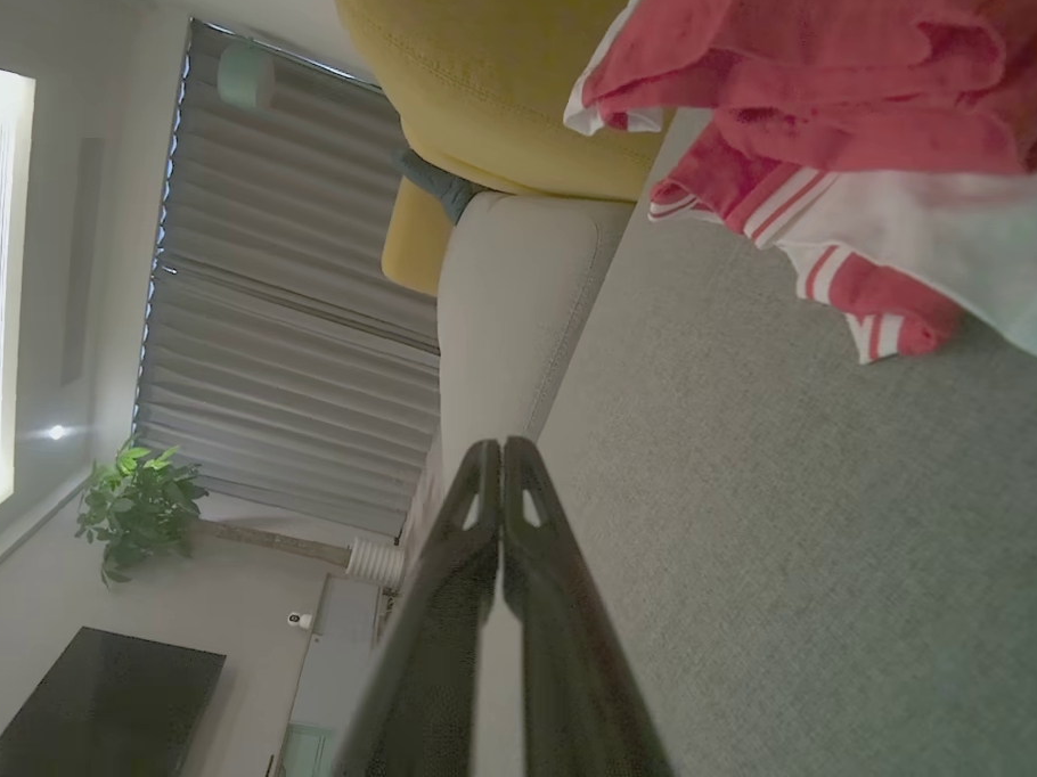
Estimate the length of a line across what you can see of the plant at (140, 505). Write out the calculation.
True size ≈ 72.4 cm
Edge pixels: (121, 581), (153, 458)
Size in the image = √((153 - 121)² + (581 - 458)²) = 127 px
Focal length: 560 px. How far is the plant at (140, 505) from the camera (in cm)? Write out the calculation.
Distance = focal length · true size / size in the image = 560 · 72.4 / 127 = 319.2 cm
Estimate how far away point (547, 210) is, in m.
0.848
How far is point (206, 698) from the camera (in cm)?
260.7
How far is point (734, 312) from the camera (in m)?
0.234
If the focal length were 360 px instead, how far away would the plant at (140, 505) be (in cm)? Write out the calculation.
Distance = focal length · true size / size in the image = 360 · 72.4 / 127 = 205.2 cm
